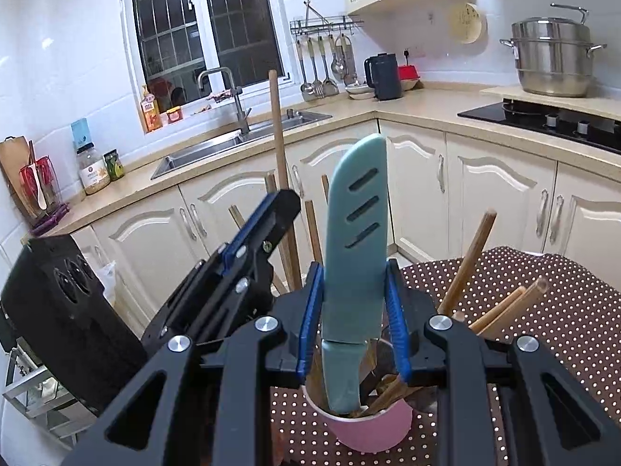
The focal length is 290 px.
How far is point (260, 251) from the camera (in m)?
0.123
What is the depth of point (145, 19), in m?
1.086
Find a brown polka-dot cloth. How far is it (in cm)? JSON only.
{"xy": [563, 353], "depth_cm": 22.8}
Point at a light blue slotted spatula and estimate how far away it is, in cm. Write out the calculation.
Pixel: (355, 235)
Edges: (323, 272), (384, 275)
Apparent size = sqrt((384 - 323)**2 + (275 - 272)**2) = 61 px
Physical size ~ 2.2 cm
Distance from the camera = focal length * physical size / apparent size = 290 * 2.2 / 61 = 10.5 cm
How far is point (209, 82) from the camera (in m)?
1.383
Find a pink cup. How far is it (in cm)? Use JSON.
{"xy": [375, 428], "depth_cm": 15.9}
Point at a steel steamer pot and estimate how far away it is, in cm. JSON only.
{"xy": [552, 56], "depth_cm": 62.0}
